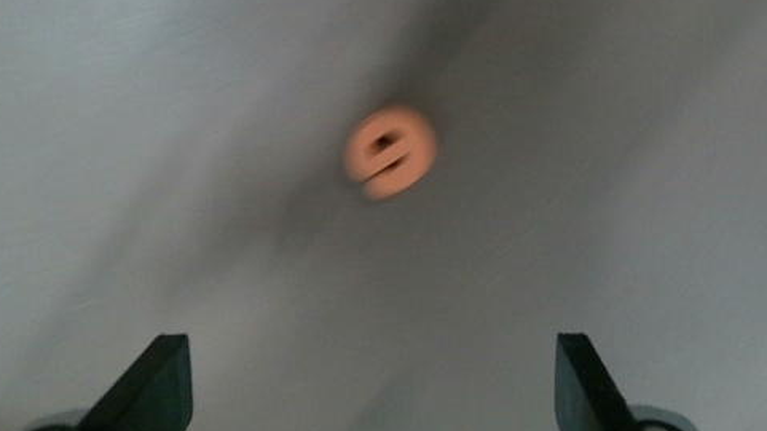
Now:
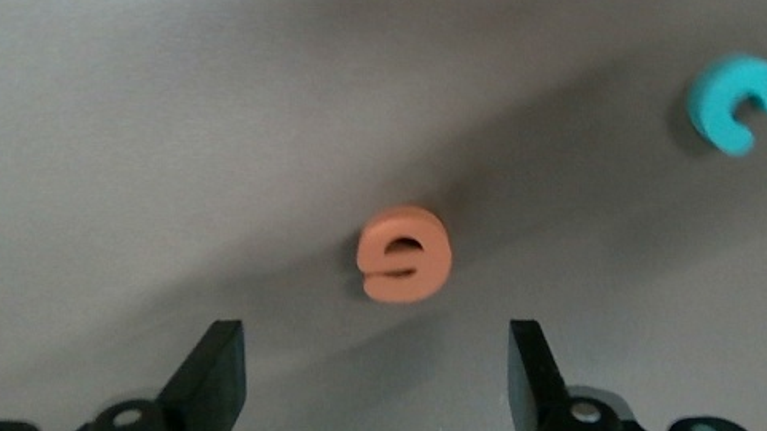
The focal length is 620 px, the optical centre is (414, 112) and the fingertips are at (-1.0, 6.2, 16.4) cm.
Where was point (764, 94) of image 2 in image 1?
out of view
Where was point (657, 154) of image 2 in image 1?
out of view
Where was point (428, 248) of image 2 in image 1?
[409, 134]
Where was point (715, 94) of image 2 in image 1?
out of view
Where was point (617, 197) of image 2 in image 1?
[537, 30]
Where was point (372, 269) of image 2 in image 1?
[364, 174]
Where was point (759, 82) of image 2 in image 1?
out of view
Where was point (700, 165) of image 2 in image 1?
out of view
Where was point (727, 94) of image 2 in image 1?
out of view
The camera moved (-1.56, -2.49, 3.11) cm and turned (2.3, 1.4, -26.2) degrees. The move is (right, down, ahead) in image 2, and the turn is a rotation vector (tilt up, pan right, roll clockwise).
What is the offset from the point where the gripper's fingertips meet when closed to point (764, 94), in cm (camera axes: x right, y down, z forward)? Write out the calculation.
In image 1: out of view, so can't triangulate
Estimated depth ≈ 15.9 cm
Right of the camera = (x − centre x) × depth ÷ focal length = (764 − 414) × 15.9 ÷ 620 = 9.0 cm
Down from the camera = (y − centre y) × depth ÷ focal length = (94 − 112) × 15.9 ÷ 620 = -0.5 cm
From the fingertips = (right, down, depth) − fingertips = (9.0, -0.5, 15.9) − (-1.0, 6.2, 16.4) = (10.0, -6.7, -0.5) cm
Between the fingers? no
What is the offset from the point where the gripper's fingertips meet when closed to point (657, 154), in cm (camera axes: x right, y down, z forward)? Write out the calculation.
In image 1: out of view, so can't triangulate
Estimated depth ≈ 16.8 cm
Right of the camera = (x − centre x) × depth ÷ focal length = (657 − 414) × 16.8 ÷ 620 = 6.6 cm
Down from the camera = (y − centre y) × depth ÷ focal length = (154 − 112) × 16.8 ÷ 620 = 1.1 cm
From the fingertips = (right, down, depth) − fingertips = (6.6, 1.1, 16.8) − (-1.0, 6.2, 16.4) = (7.6, -5.1, 0.4) cm
Between the fingers? no
